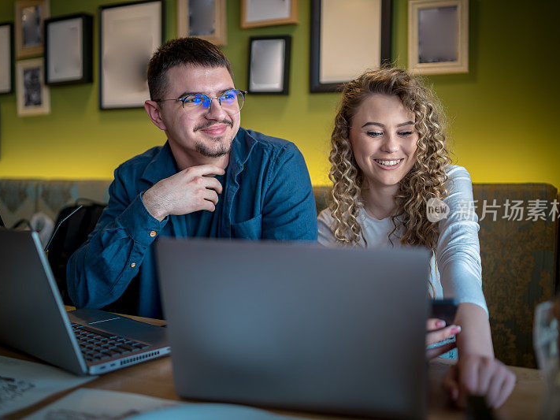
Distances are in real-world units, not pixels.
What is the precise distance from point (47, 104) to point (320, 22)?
1.73 meters

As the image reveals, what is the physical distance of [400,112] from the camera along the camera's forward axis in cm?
156

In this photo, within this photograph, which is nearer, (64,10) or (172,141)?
(172,141)

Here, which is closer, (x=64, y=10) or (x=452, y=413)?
(x=452, y=413)

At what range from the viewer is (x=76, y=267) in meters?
1.33

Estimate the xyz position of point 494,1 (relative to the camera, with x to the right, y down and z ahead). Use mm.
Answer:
(847, -825, 2018)

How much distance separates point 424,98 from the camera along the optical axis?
158cm

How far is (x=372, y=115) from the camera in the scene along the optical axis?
1576 millimetres

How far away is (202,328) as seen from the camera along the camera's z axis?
62 cm

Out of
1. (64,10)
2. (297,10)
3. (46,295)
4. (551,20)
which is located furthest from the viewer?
(64,10)

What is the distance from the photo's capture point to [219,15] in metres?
2.48

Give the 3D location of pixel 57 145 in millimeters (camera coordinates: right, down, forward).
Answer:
(-1323, -383, 3059)

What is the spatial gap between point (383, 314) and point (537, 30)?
1867 millimetres

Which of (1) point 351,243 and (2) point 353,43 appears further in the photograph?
(2) point 353,43

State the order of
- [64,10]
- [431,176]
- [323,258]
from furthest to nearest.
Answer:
[64,10] > [431,176] > [323,258]

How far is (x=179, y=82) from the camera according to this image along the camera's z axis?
1.43m

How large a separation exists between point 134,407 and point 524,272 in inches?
60.0

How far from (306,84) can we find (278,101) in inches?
6.3

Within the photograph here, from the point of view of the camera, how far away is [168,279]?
2.03 ft

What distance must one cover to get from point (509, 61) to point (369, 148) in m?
0.87

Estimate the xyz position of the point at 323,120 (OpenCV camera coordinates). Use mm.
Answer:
(199, -409, 2351)

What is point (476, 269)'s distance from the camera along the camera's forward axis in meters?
1.13

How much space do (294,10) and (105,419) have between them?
206cm
